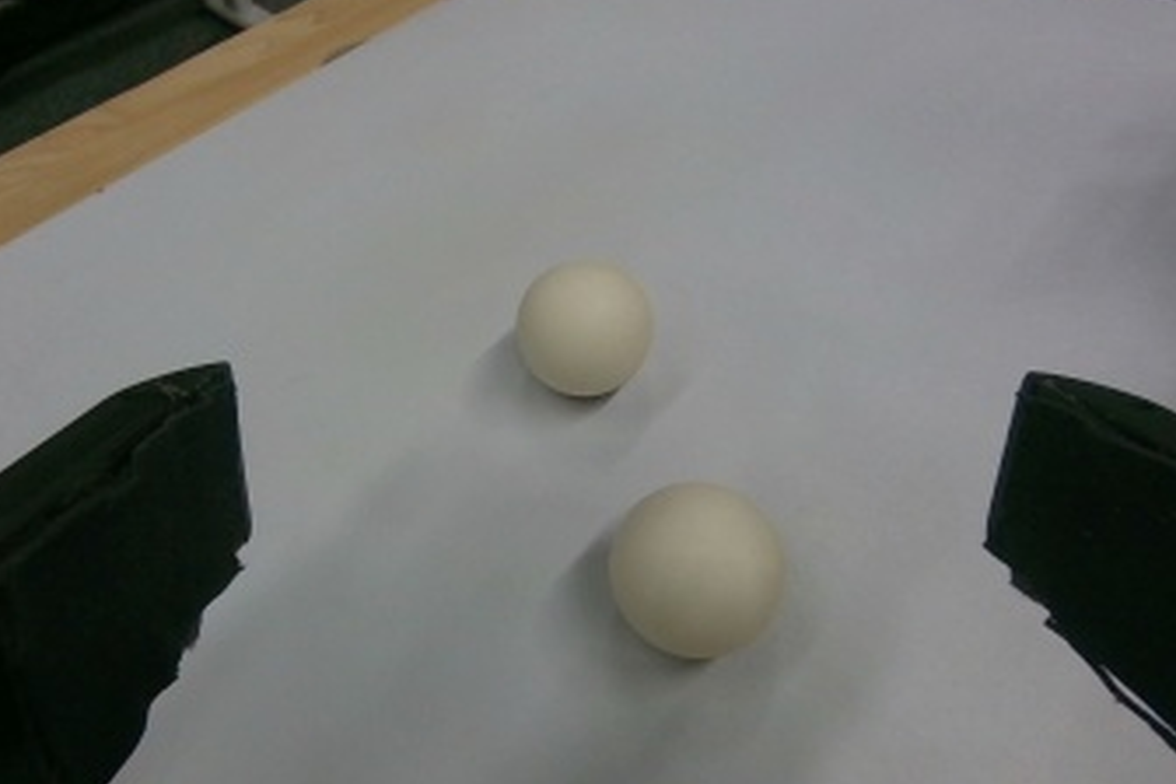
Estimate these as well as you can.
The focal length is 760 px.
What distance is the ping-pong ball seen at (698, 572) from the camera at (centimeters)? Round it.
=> about 16cm
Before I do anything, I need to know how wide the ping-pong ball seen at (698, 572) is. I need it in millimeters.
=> about 37mm
